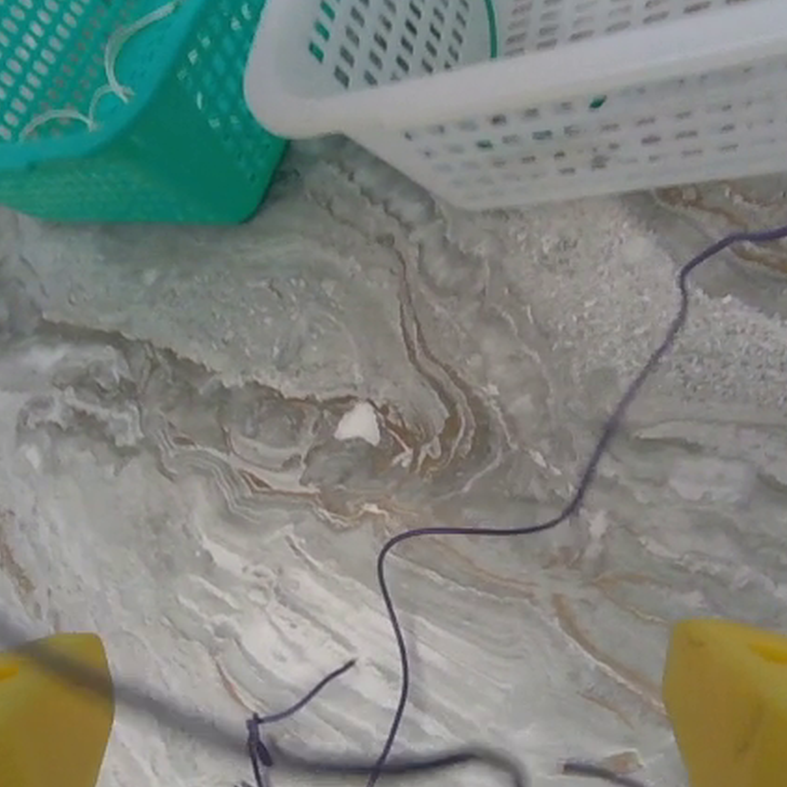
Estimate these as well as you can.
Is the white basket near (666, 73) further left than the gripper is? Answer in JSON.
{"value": false}

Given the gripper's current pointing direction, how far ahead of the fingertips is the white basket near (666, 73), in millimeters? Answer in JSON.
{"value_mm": 118}

